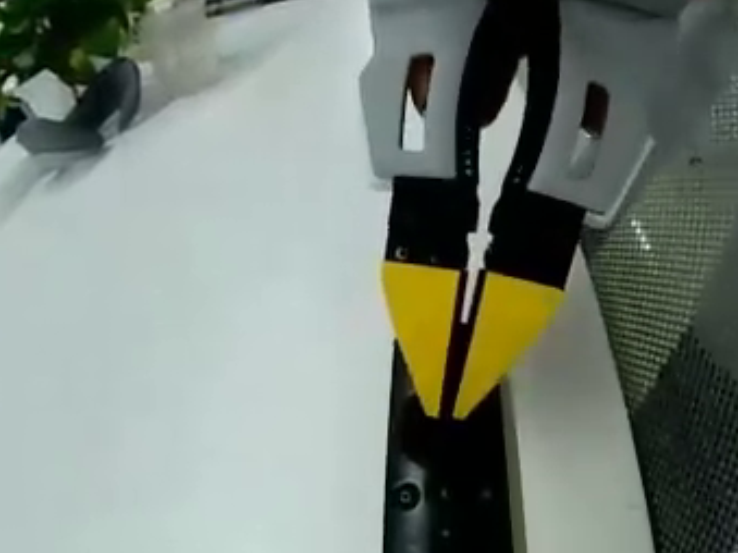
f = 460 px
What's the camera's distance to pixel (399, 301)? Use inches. 4.7 in
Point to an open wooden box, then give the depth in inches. No open wooden box in view, so I can't say.
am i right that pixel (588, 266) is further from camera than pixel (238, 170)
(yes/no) No
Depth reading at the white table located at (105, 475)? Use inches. 6.1 in
